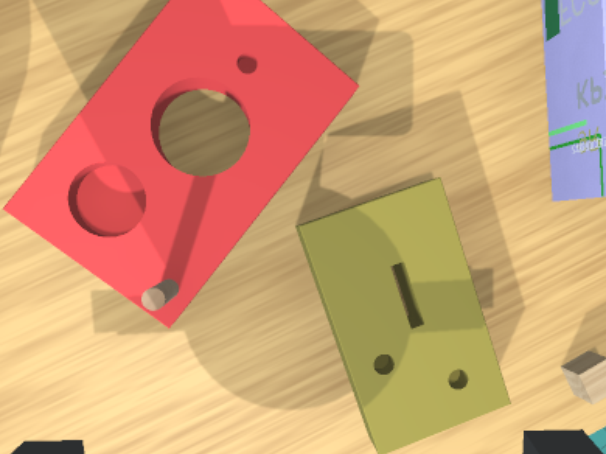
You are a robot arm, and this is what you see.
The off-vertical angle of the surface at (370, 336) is 90 degrees.
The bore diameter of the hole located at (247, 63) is 0.9 centimetres.
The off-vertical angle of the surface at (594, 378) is 89 degrees.
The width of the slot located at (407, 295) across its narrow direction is 0.6 centimetres.
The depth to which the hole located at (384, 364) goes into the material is 1.1 centimetres.
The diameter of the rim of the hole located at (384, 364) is 1.0 centimetres.
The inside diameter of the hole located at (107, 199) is 3.1 centimetres.
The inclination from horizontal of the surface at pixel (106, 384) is 0 degrees.
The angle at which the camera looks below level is 85 degrees.
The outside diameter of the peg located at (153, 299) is 0.8 centimetres.
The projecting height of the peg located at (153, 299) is 3.7 centimetres.
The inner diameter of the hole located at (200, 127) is 4.1 centimetres.
